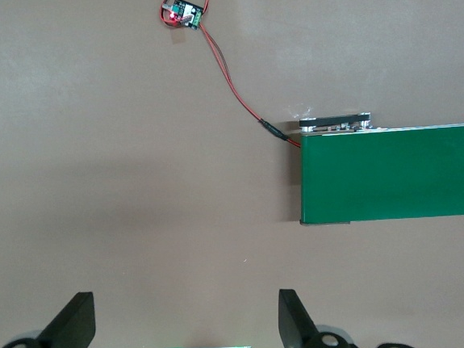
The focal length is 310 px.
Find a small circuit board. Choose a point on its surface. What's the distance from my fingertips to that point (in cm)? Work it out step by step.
Where the fingertips would meet: pixel (188, 297), depth ≈ 16.4 cm
Small circuit board: pixel (188, 14), depth ≈ 50.5 cm
Ahead = object depth - fingertip depth = 50.5 - 16.4 = 34.1 cm
Right of the fingertips ≈ -2.2 cm
Down from the fingertips ≈ -33.1 cm
Total distance = sqrt(ahead^2 + right^2 + down^2) = sqrt(34.1^2 + (-2.2)^2 + (-33.1)^2) = 47.6 cm
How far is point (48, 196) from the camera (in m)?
0.606
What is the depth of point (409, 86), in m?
0.533
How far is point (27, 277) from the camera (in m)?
0.653
